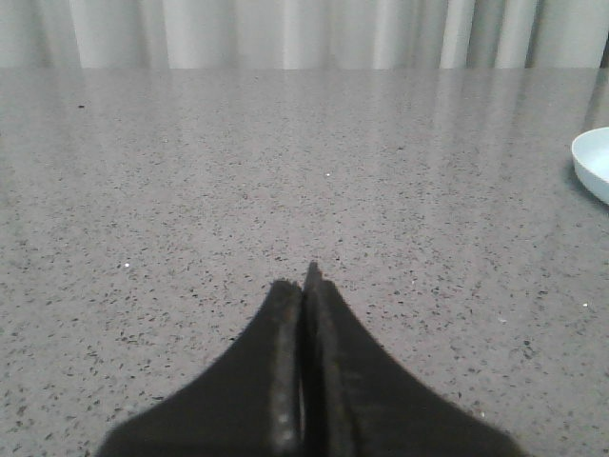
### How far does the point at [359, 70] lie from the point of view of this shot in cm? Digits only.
71.2

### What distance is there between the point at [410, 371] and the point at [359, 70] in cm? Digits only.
59.3

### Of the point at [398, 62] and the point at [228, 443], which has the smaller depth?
point at [228, 443]

